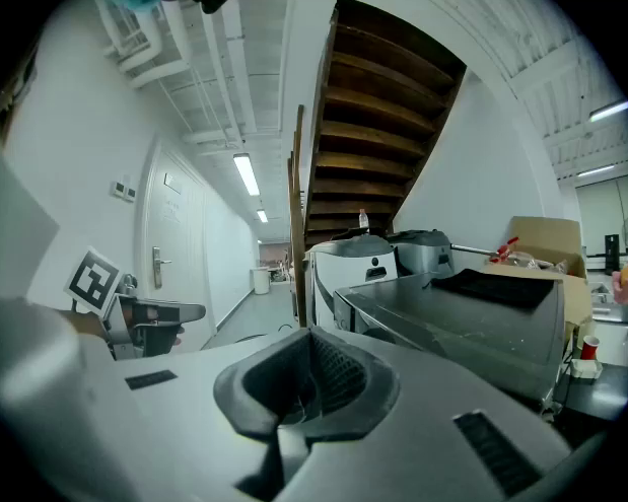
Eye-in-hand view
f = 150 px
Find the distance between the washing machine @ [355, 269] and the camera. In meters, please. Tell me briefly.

Maybe 0.85 m.

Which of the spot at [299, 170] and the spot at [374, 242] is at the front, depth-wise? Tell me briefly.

the spot at [374, 242]

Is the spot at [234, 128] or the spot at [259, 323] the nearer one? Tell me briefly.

Closer: the spot at [234, 128]

